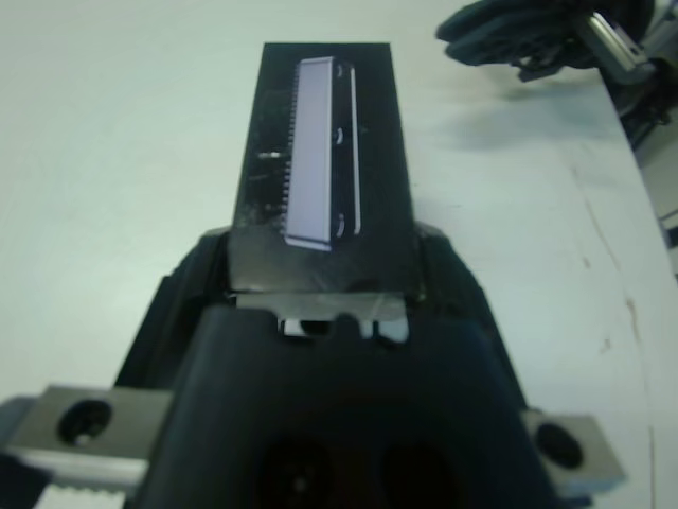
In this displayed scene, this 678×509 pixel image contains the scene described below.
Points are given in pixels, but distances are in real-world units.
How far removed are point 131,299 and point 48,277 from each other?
5.4 centimetres

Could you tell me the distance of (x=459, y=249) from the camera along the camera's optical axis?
0.20 metres

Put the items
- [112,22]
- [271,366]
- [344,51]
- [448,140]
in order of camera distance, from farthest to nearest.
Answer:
[112,22]
[448,140]
[344,51]
[271,366]

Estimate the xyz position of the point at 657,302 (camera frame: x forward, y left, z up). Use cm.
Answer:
(19.3, -21.5, -3.0)

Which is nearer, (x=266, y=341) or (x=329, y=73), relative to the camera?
(x=266, y=341)

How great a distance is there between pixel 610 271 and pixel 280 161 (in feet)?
0.75

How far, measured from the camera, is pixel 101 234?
0.639 feet

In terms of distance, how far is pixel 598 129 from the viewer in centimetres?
25.0

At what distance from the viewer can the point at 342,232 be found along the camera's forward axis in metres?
0.09

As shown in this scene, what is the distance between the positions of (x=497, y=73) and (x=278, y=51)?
0.23m

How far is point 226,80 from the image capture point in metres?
0.25

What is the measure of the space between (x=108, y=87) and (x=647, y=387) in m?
0.42

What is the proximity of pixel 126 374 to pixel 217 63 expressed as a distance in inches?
10.91

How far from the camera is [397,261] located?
0.09 meters

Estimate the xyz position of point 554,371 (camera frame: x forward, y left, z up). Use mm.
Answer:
(174, -131, -65)

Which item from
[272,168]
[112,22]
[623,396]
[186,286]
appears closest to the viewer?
[186,286]

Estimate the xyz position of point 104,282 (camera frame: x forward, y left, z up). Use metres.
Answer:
(0.183, 0.127, -0.016)

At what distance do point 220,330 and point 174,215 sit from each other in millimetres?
171

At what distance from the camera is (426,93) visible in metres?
0.26

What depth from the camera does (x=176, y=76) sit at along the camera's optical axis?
253 mm

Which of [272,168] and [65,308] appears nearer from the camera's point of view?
[272,168]

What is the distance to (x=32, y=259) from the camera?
18.7 cm
